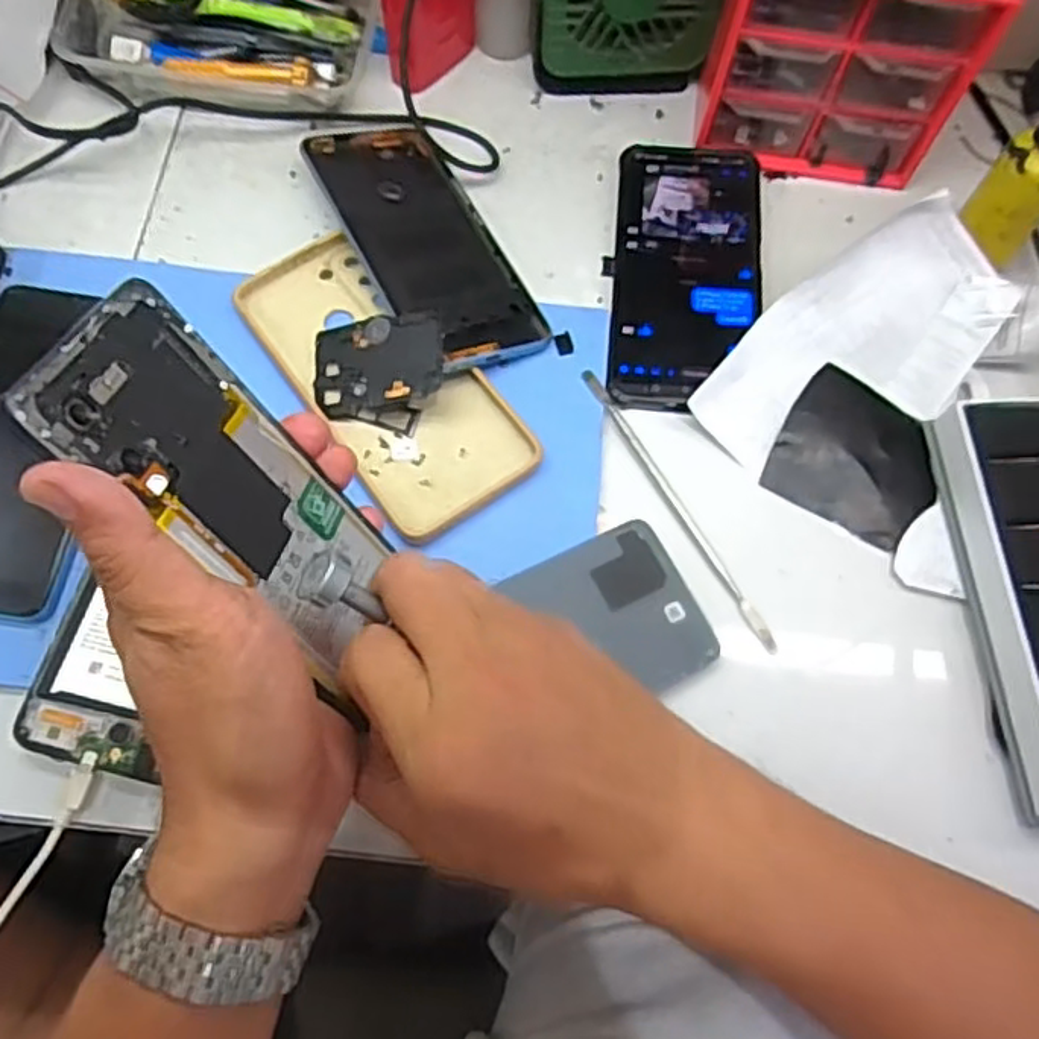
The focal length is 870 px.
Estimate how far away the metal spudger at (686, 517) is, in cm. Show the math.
Edges: (584, 371), (776, 651)
Real size across the line of sight ≈ 16.3 cm
Apparent size = √((776 − 584)² + (651 − 371)²) = 340 px
Distance = focal length × real size ÷ apparent size = 870 × 16.3 ÷ 340 = 41.7 cm
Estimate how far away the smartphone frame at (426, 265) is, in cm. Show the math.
Edges: (349, 132), (495, 364)
Real size across the line of sight ≈ 14.4 cm
Apparent size = √((495 − 349)² + (364 − 132)²) = 274 px
Distance = focal length × real size ÷ apparent size = 870 × 14.4 ÷ 274 = 45.7 cm
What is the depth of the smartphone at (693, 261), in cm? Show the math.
Edges: (685, 147), (683, 411)
Real size across the line of sight ≈ 14.1 cm
Apparent size = √((685 − 683)² + (411 − 147)²) = 264 px
Distance = focal length × real size ÷ apparent size = 870 × 14.1 ÷ 264 = 46.5 cm
